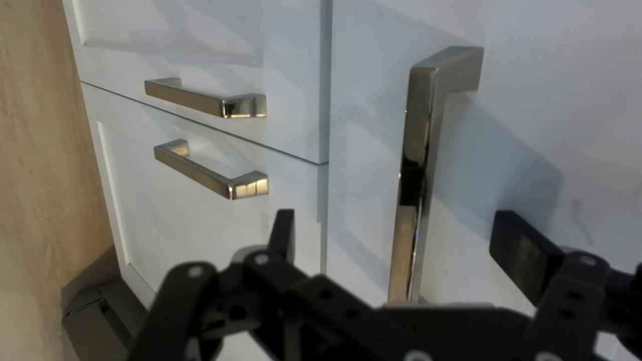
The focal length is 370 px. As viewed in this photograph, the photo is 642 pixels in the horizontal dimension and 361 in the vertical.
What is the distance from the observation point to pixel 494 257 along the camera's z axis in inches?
6.24

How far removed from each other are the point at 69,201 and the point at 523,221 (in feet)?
2.734

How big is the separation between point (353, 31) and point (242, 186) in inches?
5.39

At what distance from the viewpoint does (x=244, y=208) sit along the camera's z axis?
12.40 inches

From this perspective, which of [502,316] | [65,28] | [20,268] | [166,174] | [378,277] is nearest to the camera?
[502,316]

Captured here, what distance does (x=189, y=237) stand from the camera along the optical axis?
435mm

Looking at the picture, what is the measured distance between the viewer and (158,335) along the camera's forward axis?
84 millimetres

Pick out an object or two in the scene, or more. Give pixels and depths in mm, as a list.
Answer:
- silver bar handle [416, 165]: 147 mm

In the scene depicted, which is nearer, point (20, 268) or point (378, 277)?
point (378, 277)

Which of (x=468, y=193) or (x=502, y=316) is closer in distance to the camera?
(x=502, y=316)

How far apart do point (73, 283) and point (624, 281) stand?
36.86 inches

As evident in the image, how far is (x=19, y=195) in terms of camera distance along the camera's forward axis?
673mm

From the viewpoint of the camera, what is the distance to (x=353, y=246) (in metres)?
0.228

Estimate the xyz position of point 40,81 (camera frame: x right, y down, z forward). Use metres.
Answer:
(-0.500, -0.176, 0.650)

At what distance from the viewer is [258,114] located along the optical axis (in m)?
0.255

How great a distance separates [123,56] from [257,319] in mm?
429

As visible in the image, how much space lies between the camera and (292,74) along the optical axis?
22.6 cm

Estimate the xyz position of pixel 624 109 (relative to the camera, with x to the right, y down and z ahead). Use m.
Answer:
(0.098, -0.024, 0.120)
